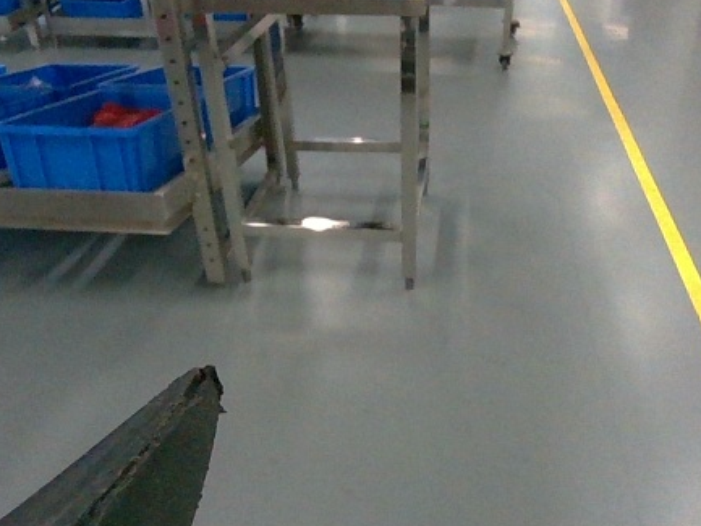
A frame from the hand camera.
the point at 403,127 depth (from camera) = 155 cm
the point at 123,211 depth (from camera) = 161 cm
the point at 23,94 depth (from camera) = 203 cm
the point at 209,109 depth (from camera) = 161 cm
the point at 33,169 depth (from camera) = 162 cm
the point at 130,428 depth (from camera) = 9 cm
